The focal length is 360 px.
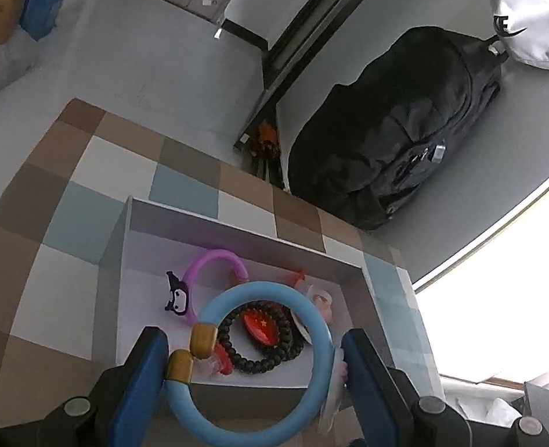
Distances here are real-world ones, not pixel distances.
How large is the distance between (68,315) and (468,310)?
0.699 m

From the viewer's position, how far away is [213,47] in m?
1.806

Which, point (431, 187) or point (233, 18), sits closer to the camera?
point (431, 187)

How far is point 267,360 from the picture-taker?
223 mm

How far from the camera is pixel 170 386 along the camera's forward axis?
3.91 inches

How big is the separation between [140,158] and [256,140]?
93.8 cm

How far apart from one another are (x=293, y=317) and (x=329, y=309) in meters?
0.028

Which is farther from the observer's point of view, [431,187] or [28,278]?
[431,187]

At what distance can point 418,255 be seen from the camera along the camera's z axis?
0.569m

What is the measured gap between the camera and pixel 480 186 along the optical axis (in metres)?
0.498

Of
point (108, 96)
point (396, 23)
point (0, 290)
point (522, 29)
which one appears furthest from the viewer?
point (108, 96)

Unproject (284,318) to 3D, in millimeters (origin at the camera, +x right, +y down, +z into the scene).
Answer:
(7, 64, 236)

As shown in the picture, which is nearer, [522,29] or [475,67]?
[522,29]

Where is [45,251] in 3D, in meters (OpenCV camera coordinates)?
(-0.136, 0.015, 0.182)

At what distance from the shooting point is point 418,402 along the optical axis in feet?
0.240

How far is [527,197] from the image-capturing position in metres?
0.422

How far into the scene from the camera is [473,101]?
470mm

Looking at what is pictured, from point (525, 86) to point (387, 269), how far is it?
408 mm

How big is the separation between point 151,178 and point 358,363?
0.237 metres

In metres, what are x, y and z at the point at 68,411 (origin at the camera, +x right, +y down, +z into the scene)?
(-0.047, 0.043, 0.064)

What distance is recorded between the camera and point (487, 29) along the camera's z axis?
57.2 centimetres

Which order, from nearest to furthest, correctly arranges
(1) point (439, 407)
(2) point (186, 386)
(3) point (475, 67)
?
(1) point (439, 407), (2) point (186, 386), (3) point (475, 67)

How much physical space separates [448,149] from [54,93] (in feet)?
3.326
